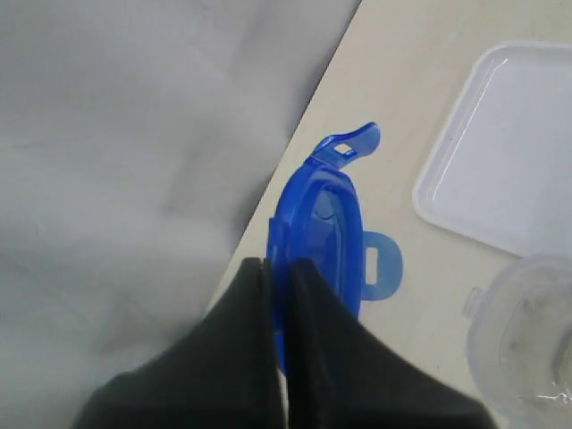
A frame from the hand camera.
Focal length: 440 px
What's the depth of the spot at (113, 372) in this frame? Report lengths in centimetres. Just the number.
52.6
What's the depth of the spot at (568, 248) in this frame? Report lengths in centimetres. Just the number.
34.2
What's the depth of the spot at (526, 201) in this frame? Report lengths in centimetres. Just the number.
37.4
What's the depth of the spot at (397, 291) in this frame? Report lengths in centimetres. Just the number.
42.3
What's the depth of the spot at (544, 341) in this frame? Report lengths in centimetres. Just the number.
33.3
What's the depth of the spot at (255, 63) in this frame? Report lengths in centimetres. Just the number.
53.3
